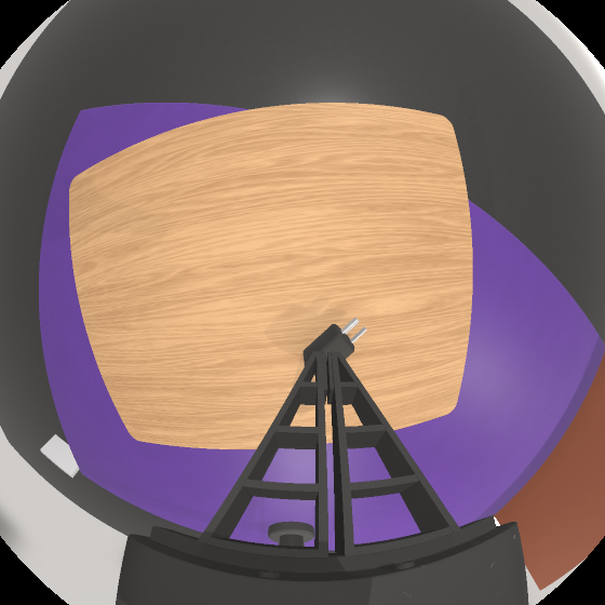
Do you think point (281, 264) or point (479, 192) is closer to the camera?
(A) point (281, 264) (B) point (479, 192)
(A) point (281, 264)
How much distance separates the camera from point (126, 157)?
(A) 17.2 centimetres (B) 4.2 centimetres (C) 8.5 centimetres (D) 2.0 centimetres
(A) 17.2 centimetres
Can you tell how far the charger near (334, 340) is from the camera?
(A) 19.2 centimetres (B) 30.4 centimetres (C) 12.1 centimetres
(A) 19.2 centimetres
